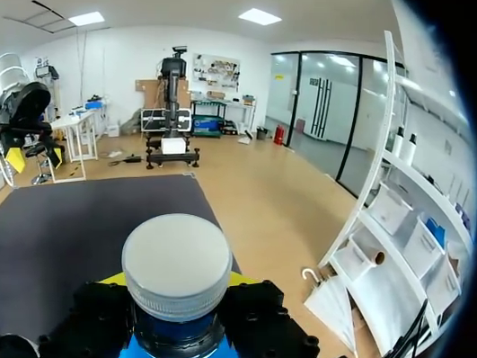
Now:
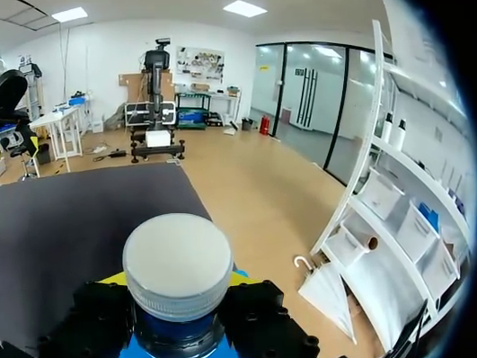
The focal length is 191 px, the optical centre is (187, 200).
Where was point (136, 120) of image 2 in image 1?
[152, 127]
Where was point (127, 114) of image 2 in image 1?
[143, 120]
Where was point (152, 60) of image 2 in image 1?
[169, 68]
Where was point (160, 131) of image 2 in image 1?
[175, 138]
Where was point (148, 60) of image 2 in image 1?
[165, 68]
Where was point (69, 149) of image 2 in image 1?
[85, 152]
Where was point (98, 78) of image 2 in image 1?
[115, 83]
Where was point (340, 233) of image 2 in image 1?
[349, 247]
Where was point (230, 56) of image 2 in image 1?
[246, 64]
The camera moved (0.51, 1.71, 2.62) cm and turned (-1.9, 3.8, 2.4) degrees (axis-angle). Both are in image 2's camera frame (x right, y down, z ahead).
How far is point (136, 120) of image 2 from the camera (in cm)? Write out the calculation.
In image 1: (152, 127)
Lens distortion: too large to triangulate
Estimated depth ≈ 313.1 cm
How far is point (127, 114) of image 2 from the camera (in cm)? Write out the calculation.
In image 1: (143, 120)
Lens distortion: too large to triangulate
Estimated depth ≈ 313.7 cm
